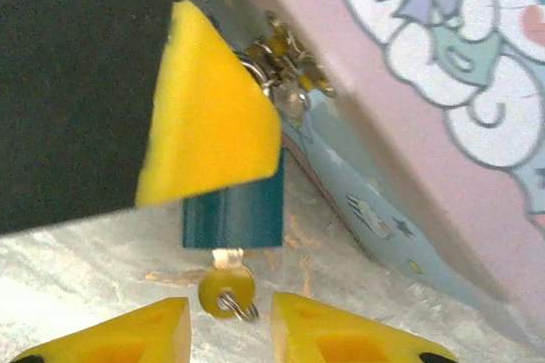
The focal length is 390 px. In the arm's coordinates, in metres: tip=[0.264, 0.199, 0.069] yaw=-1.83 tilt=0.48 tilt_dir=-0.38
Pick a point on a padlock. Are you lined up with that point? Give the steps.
Padlock: at (234, 211)
Spot straight below the gripper: (229, 305)
Error right in the picture ≈ 0.000 m
Error up in the picture ≈ 0.026 m
Picture right, in the arm's axes = (cos(yaw), sin(yaw)) = (cos(-1.83), sin(-1.83)) = (-0.256, -0.967)
Picture up, in the arm's axes = (-sin(yaw), cos(yaw)) = (0.967, -0.256)
Move = error right · picture right + error up · picture up = 0.000 · (-0.256, -0.967) + 0.026 · (0.967, -0.256) = (0.025, -0.007) m
Target = tip + move = (0.264, 0.199) + (0.025, -0.007) = (0.289, 0.192) m
Distance to move = √(0.025² + (-0.007)²) = 0.026 m
Lined up (within 0.02 m)? 0.026 ≥ 0.02, so no
